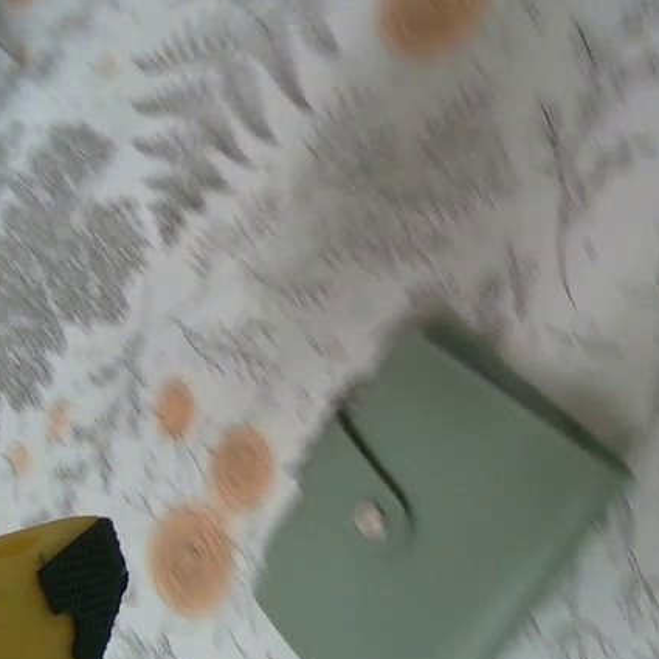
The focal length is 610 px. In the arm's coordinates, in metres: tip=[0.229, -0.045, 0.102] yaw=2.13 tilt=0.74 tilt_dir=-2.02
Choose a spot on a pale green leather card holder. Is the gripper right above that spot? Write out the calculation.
Pale green leather card holder: pixel (455, 492)
Where the gripper would land: (536, 485)
Offset right in the image ≈ -0.023 m
Offset up in the image ≈ -0.002 m
Image right, in the arm's axes = (cos(yaw), sin(yaw)) = (cos(2.13), sin(2.13)) = (-0.531, 0.848)
Image up, in the arm's axes = (-sin(yaw), cos(yaw)) = (-0.848, -0.531)
Move = offset right × image right + offset up × image up = -0.023 × (-0.531, 0.848) + (-0.002) × (-0.848, -0.531) = (0.014, -0.018) m
Goal = tip + move = (0.229, -0.045) + (0.014, -0.018) = (0.243, -0.063) m
Length of the move = √(0.014² + (-0.018)²) = 0.023 m
Lined up (within 0.02 m)? 0.023 ≥ 0.02, so no
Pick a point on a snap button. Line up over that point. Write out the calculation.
Snap button: pixel (368, 515)
Where the gripper would land: (536, 485)
Offset right in the image ≈ -0.050 m
Offset up in the image ≈ -0.010 m
Image right, in the arm's axes = (cos(yaw), sin(yaw)) = (cos(2.13), sin(2.13)) = (-0.531, 0.848)
Image up, in the arm's axes = (-sin(yaw), cos(yaw)) = (-0.848, -0.531)
Move = offset right × image right + offset up × image up = -0.050 × (-0.531, 0.848) + (-0.010) × (-0.848, -0.531) = (0.035, -0.037) m
Goal = tip + move = (0.229, -0.045) + (0.035, -0.037) = (0.264, -0.082) m
Length of the move = √(0.035² + (-0.037)²) = 0.051 m
Lined up before the move (within 0.02 m)? 0.051 ≥ 0.02, so no
